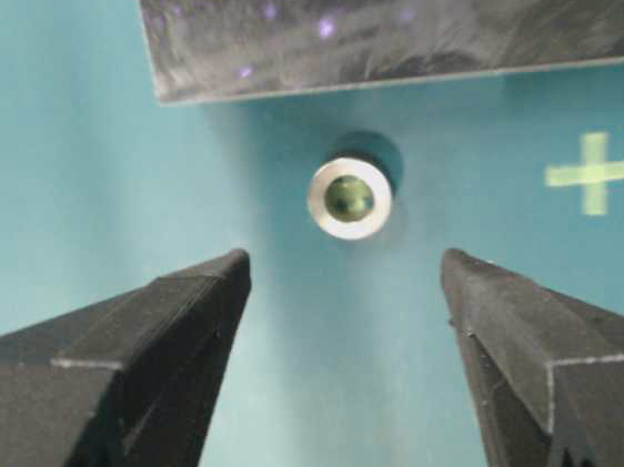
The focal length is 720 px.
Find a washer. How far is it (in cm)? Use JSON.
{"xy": [350, 198], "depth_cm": 22.0}
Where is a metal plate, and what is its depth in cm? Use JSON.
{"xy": [422, 22], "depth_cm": 17.7}
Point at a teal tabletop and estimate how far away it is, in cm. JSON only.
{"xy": [334, 410], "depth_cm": 24.9}
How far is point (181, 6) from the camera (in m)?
0.181
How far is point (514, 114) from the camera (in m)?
0.207
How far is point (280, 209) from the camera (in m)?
0.224
